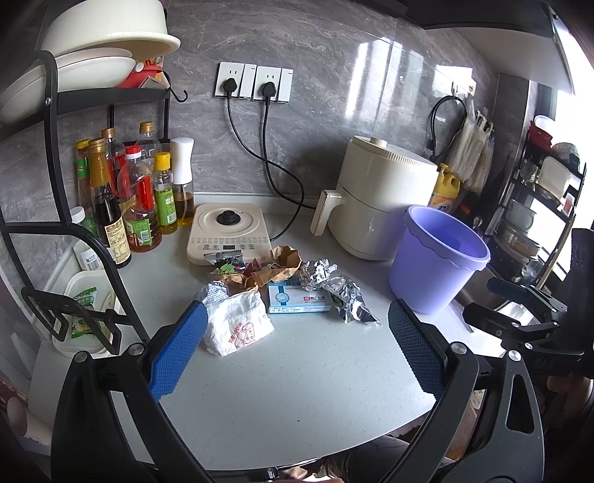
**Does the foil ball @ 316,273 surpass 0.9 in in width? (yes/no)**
Yes

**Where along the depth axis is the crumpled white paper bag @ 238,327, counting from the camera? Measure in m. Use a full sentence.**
The range from the camera to the crumpled white paper bag @ 238,327 is 0.295 m.

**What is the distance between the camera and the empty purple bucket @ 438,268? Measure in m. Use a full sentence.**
The distance between the lens and the empty purple bucket @ 438,268 is 0.327 m.

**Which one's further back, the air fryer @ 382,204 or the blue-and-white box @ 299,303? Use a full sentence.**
Between the air fryer @ 382,204 and the blue-and-white box @ 299,303, the more distant from the lens is the air fryer.

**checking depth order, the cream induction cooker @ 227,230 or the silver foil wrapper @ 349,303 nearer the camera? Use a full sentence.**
Of the two, the cream induction cooker @ 227,230 and the silver foil wrapper @ 349,303, the one nearest the camera is the silver foil wrapper.

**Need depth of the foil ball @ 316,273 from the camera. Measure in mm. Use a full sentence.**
The range from the camera to the foil ball @ 316,273 is 369 mm.

